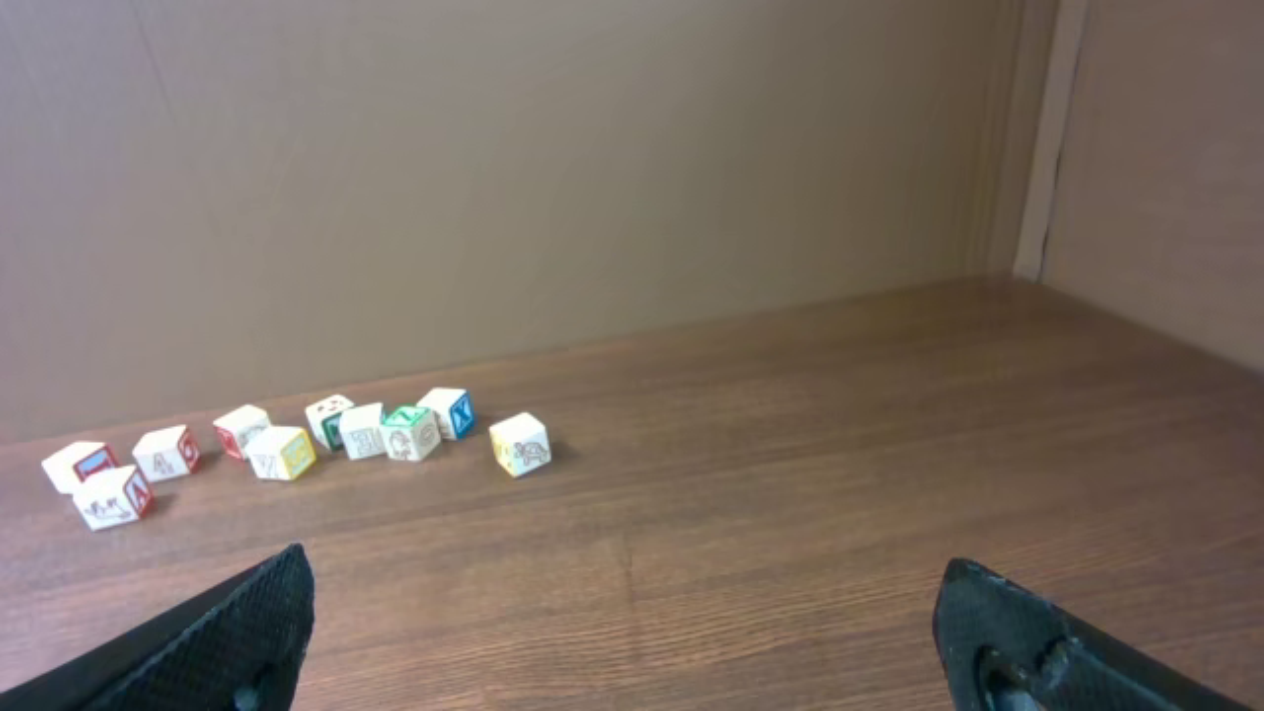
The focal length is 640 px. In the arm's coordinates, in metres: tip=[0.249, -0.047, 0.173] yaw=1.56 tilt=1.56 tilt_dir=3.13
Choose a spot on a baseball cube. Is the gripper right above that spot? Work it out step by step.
Baseball cube: pixel (520, 437)
Where the gripper would land: below the image
Gap right in the image ~ -0.090 m
Gap up in the image ~ 0.301 m
Image right, in the arm's axes = (cos(yaw), sin(yaw)) = (cos(1.56), sin(1.56)) = (0.011, 1.000)
Image up, in the arm's axes = (-sin(yaw), cos(yaw)) = (-1.000, 0.011)
Move = gap right * image right + gap up * image up = -0.090 * (0.011, 1.000) + 0.301 * (-1.000, 0.011) = (-0.302, -0.087) m
Goal = tip + move = (0.249, -0.047) + (-0.302, -0.087) = (-0.053, -0.134) m
Length of the move = sqrt((-0.302)**2 + (-0.087)**2) = 0.314 m
Lined up (within 0.02 m)? 0.314 >= 0.02, so no
